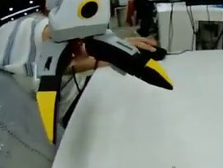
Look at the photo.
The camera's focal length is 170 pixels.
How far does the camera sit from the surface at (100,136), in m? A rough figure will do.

0.24 m.

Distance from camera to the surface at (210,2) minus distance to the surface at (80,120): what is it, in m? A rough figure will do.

0.20 m.

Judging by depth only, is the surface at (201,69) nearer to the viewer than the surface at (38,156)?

No.

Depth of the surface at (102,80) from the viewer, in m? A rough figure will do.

0.40 m.

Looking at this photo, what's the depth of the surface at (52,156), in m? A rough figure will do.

0.24 m.

